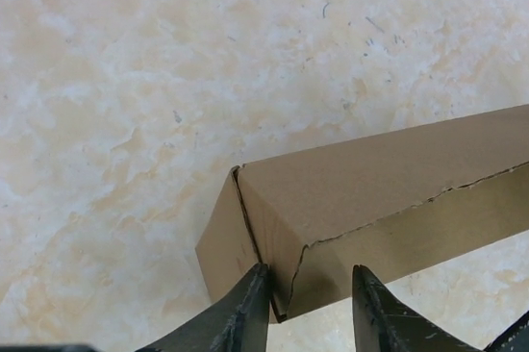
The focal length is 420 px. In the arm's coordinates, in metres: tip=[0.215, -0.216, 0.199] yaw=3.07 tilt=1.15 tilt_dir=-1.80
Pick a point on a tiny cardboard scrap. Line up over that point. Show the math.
Tiny cardboard scrap: at (388, 202)
Going straight down, the gripper lands at: (307, 277)
Error right in the image ≈ 0.017 m
Error up in the image ≈ 0.021 m
Image right, in the arm's axes = (cos(yaw), sin(yaw)) = (cos(3.07), sin(3.07)) = (-0.997, 0.072)
Image up, in the arm's axes = (-sin(yaw), cos(yaw)) = (-0.072, -0.997)
Move = error right * image right + error up * image up = 0.017 * (-0.997, 0.072) + 0.021 * (-0.072, -0.997) = (-0.018, -0.020) m
Target = tip + move = (0.215, -0.216) + (-0.018, -0.020) = (0.197, -0.236) m
Length of the move = sqrt((-0.018)^2 + (-0.020)^2) = 0.027 m
Lined up before moving (within 0.02 m)? 0.027 >= 0.02, so no
